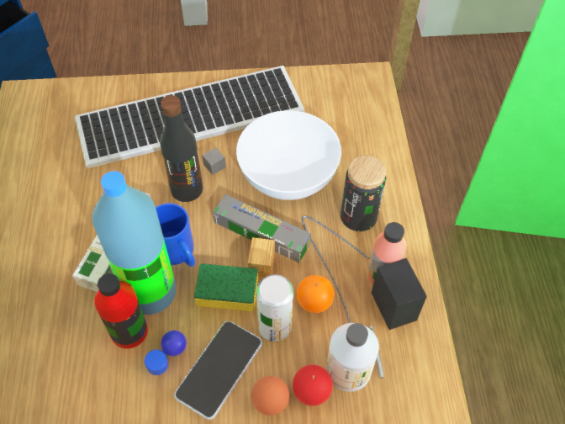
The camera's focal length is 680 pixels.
### How far from the camera would you say the block located at (x=213, y=161) is? Measure in meters. Roughly is fine.
It's roughly 1.2 m from the lens.

### How far from the camera would you say the sponge located at (x=226, y=287) is? Measure in meters. Roughly is fine.
It's roughly 1.1 m from the lens.

### How far from the camera would you say the bottle located at (x=120, y=311) is? Measure in meters. Roughly is fine.
It's roughly 1.0 m from the lens.

### How far from the camera would you say the spot at (x=133, y=297) is? Measure in meters. Roughly is fine.
It's roughly 1.0 m from the lens.

### How far from the camera would you say the spot at (x=327, y=166) is? Measure in meters. Roughly is fine.
It's roughly 1.2 m from the lens.

### How far from the camera would you say the spot at (x=118, y=211) is? Measure in meters. Roughly is fine.
It's roughly 0.9 m from the lens.

### Quick one: depth of the spot at (x=92, y=124)? Measure in meters. Roughly is fine.
It's 1.3 m away.

